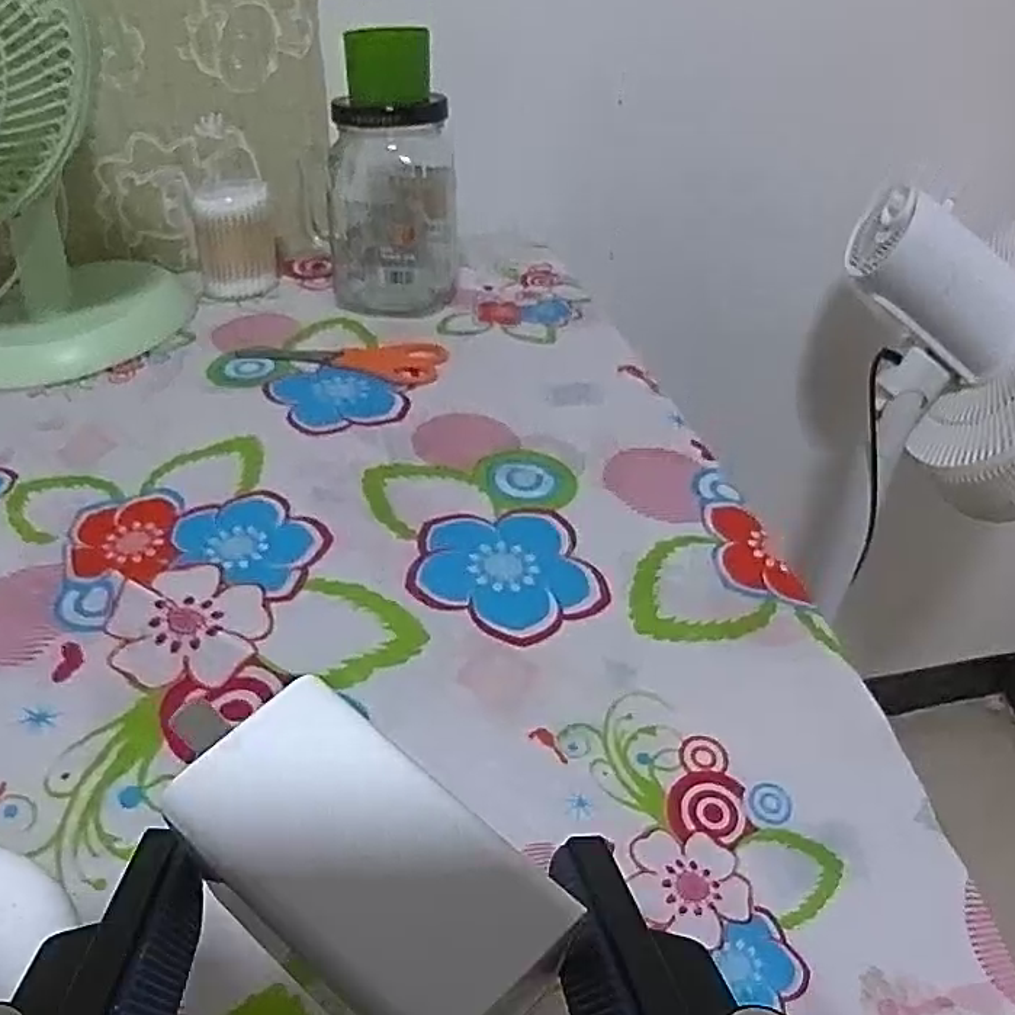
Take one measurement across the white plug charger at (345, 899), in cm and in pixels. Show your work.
True size ≈ 2.6 cm
Edges: (286, 966), (444, 790)
Apparent size = √((444 - 286)² + (966 - 790)²) = 237 px
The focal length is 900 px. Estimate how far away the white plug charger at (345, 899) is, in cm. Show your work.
Depth = focal length · true size / apparent size = 900 · 2.6 / 237 = 9.9 cm
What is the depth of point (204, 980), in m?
0.238
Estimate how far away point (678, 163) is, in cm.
62.6
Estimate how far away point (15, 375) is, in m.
0.515
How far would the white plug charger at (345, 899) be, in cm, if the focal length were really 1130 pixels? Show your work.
Depth = focal length · true size / apparent size = 1130 · 2.6 / 237 = 12.4 cm
